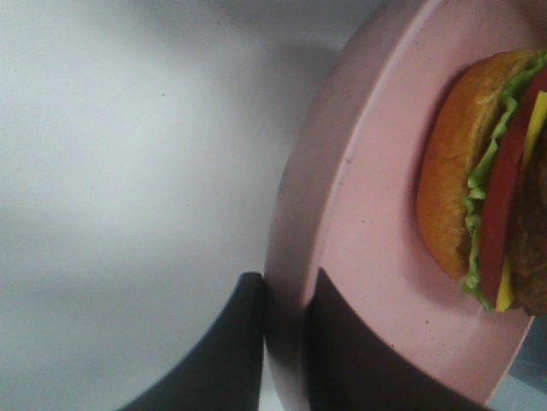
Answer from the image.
Out of the spot at (494,384) and the spot at (363,174), closest to the camera is the spot at (363,174).
The camera depth at the spot at (544,123) is 0.137m.
The z-distance from the camera to the spot at (287,284) is 0.097m.
The spot at (476,354) sits 0.199m from the camera.
